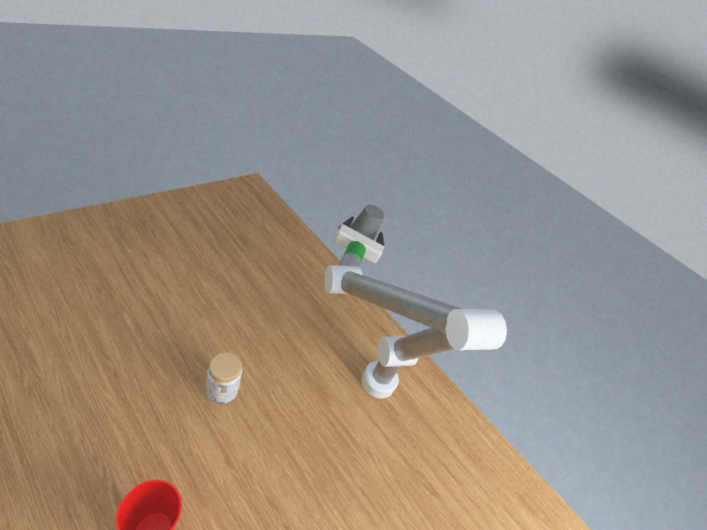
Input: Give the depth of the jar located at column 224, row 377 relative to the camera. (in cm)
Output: about 78.1 cm
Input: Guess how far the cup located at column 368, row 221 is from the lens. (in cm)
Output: about 105.8 cm
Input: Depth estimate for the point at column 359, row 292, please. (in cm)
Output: about 83.6 cm
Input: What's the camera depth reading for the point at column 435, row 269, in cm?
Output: about 271.4 cm
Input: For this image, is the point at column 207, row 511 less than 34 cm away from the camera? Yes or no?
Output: no
